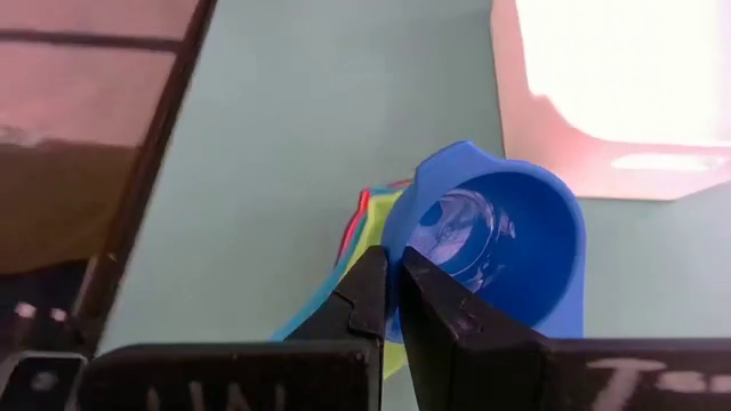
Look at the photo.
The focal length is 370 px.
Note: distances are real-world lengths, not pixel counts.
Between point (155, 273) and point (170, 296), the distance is 1.8 centimeters.
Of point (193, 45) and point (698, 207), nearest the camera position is point (698, 207).
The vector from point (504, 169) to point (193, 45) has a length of 29.8 centimeters.
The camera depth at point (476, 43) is 30.0 centimeters.
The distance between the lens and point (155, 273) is 23.0 centimeters.
